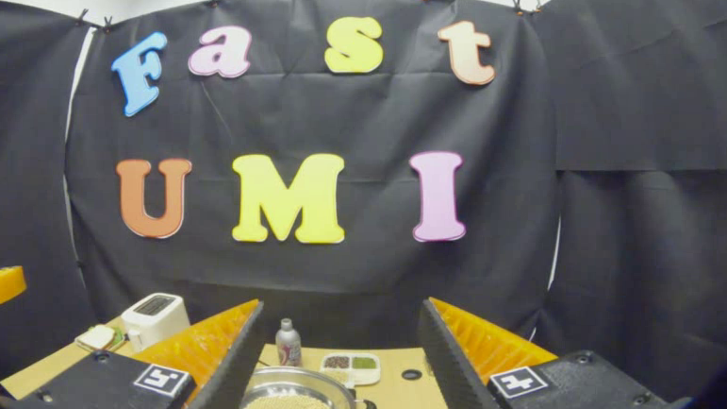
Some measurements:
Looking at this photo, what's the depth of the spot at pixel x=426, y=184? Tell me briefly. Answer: It's about 81.7 centimetres away.
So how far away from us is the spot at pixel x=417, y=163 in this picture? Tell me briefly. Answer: The camera is 81.9 centimetres from the spot at pixel x=417, y=163.
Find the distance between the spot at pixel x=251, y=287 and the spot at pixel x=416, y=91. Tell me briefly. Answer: The distance is about 81.5 centimetres.
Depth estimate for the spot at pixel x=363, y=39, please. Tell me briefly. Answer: The spot at pixel x=363, y=39 sits about 85.9 centimetres away.
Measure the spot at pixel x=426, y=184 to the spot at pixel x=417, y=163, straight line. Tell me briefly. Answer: ~7.0 centimetres
